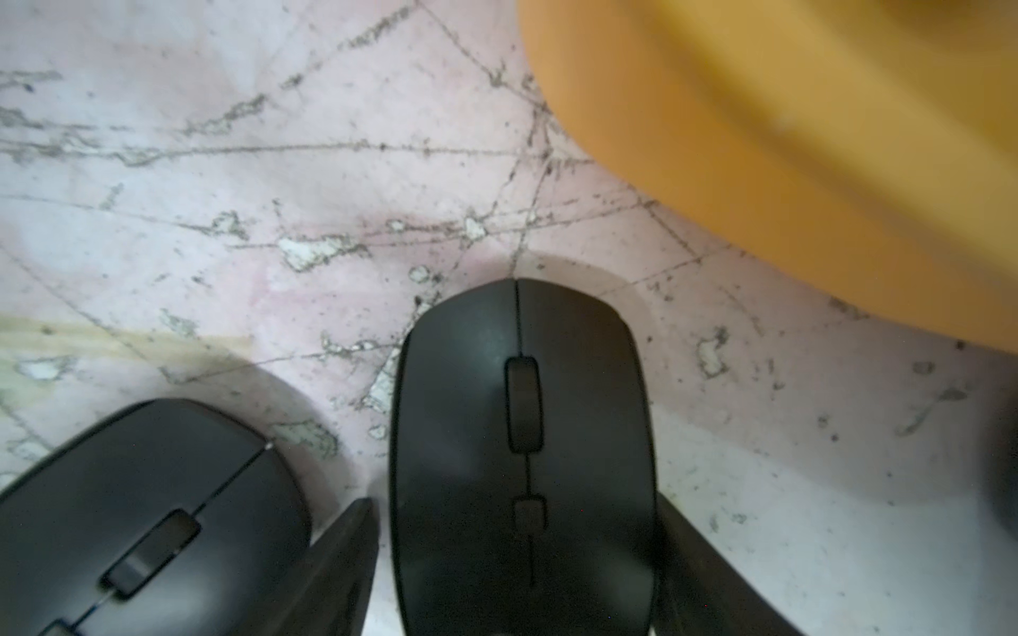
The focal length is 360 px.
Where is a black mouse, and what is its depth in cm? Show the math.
Position in the image: (521, 458)
Edge pixels: (390, 457), (653, 457)
Span in the image = 653 − 390 = 263 px
True span ≈ 5.8 cm
Distance from the camera = focal length × true span / span in the image = 360 × 5.8 / 263 = 7.9 cm
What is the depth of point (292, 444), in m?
0.095
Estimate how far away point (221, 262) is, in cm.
8.8
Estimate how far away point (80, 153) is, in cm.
8.3
